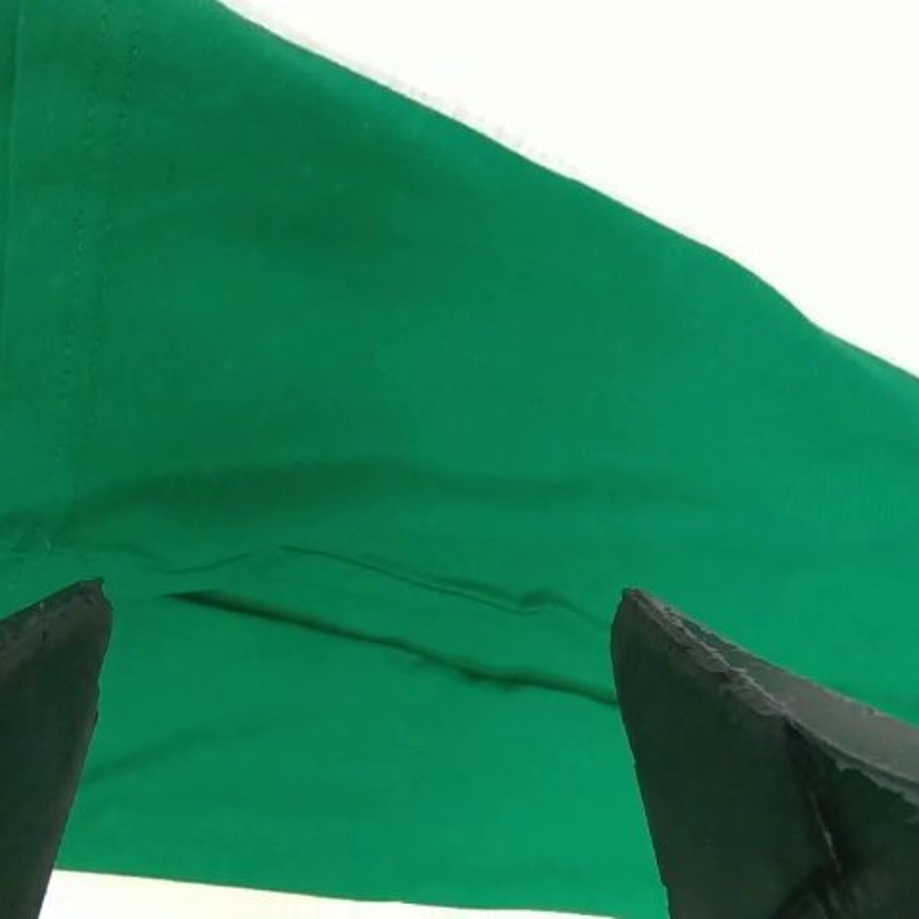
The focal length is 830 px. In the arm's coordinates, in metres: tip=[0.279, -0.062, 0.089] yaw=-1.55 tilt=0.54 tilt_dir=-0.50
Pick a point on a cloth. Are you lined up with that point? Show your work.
Cloth: pixel (276, 364)
Spot straight below the gripper: (287, 456)
Offset right in the image ≈ -0.001 m
Offset up in the image ≈ 0.025 m
Image right, in the arm's axes = (cos(yaw), sin(yaw)) = (cos(-1.55), sin(-1.55)) = (0.021, -1.000)
Image up, in the arm's axes = (-sin(yaw), cos(yaw)) = (1.000, 0.021)
Move = offset right × image right + offset up × image up = -0.001 × (0.021, -1.000) + 0.025 × (1.000, 0.021) = (0.025, 0.002) m
Goal = tip + move = (0.279, -0.062) + (0.025, 0.002) = (0.304, -0.060) m
Length of the move = √(0.025² + 0.002²) = 0.025 m
Lined up (within 0.02 m)? 0.025 ≥ 0.02, so no
